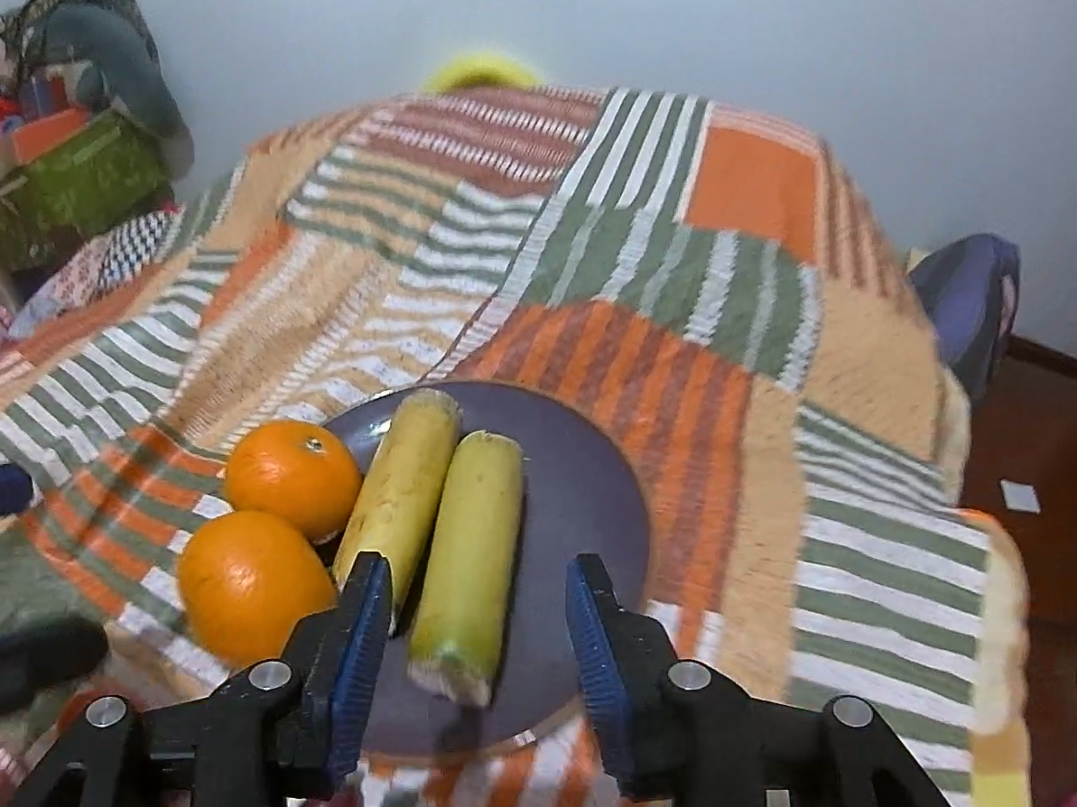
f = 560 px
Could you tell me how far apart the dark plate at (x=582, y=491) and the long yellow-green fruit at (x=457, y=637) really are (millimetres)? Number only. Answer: 92
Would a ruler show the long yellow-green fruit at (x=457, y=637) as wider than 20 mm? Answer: yes
